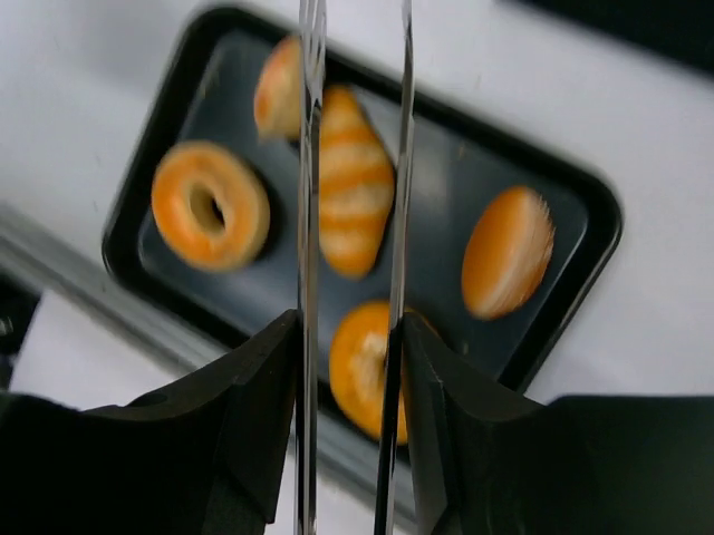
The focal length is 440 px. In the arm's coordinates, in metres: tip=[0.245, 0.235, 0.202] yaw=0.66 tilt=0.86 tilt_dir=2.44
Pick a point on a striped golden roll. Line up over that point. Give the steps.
Striped golden roll: pixel (355, 184)
Going straight down, the gripper lands at: (418, 281)
Error right in the image ≈ -0.038 m
Error up in the image ≈ 0.067 m
Image right, in the arm's axes = (cos(yaw), sin(yaw)) = (cos(0.66), sin(0.66)) = (0.790, 0.613)
Image up, in the arm's axes = (-sin(yaw), cos(yaw)) = (-0.613, 0.790)
Move = error right · image right + error up · image up = -0.038 · (0.790, 0.613) + 0.067 · (-0.613, 0.790) = (-0.071, 0.030) m
Goal = tip + move = (0.245, 0.235) + (-0.071, 0.030) = (0.174, 0.265) m
Distance to move = √((-0.071)² + 0.030²) = 0.077 m
Lined up to begin with (within 0.02 m)? 0.077 ≥ 0.02, so no
